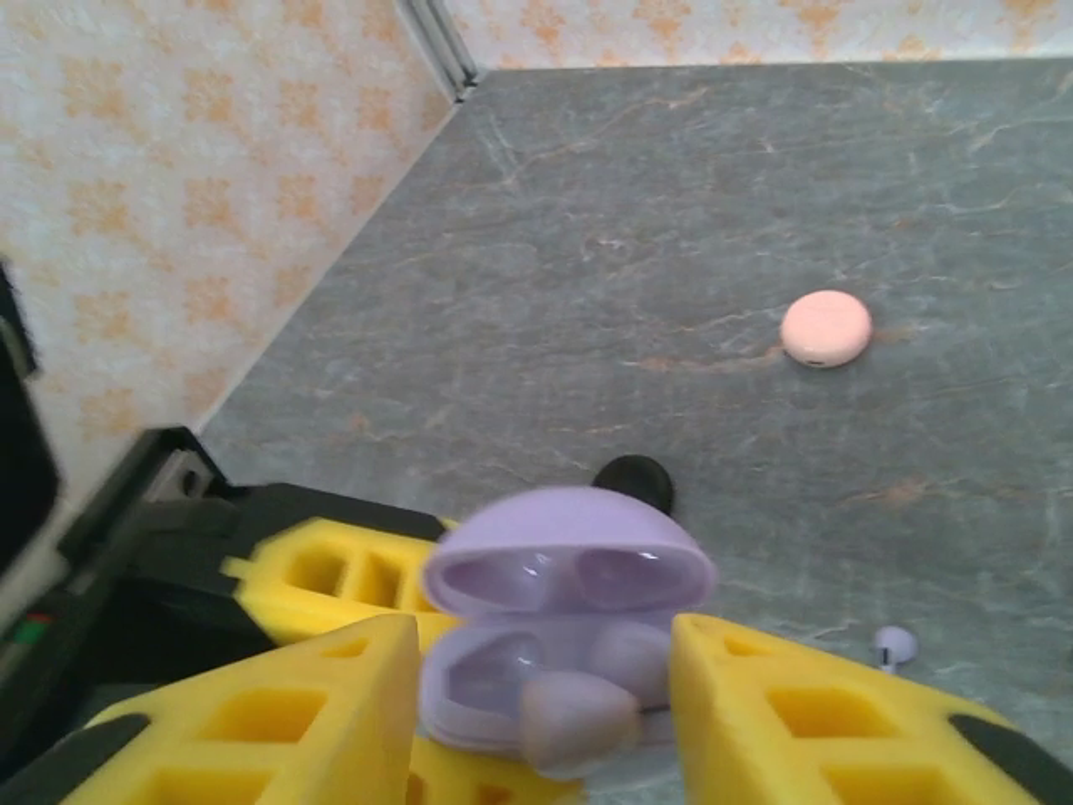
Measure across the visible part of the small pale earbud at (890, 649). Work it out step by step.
True span ≈ 1.9 cm
Edges: (876, 649), (917, 649)
Apparent span = 917 − 876 = 41 px
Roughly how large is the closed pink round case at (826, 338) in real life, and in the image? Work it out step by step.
True span ≈ 4.8 cm
Edges: (826, 290), (826, 368)
Apparent span = 368 − 290 = 78 px
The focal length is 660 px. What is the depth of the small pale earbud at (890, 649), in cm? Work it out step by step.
Depth = focal length × true span ÷ apparent span = 660 × 1.9 ÷ 41 = 30.6 cm
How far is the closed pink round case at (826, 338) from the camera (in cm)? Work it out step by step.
Depth = focal length × true span ÷ apparent span = 660 × 4.8 ÷ 78 = 40.6 cm
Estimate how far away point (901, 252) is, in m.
0.407
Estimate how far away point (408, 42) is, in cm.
75.4
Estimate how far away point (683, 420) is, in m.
0.405
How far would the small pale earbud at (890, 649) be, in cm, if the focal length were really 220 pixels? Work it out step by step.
Depth = focal length × true span ÷ apparent span = 220 × 1.9 ÷ 41 = 10.2 cm
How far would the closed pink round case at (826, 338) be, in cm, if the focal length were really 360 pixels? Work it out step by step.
Depth = focal length × true span ÷ apparent span = 360 × 4.8 ÷ 78 = 22.2 cm
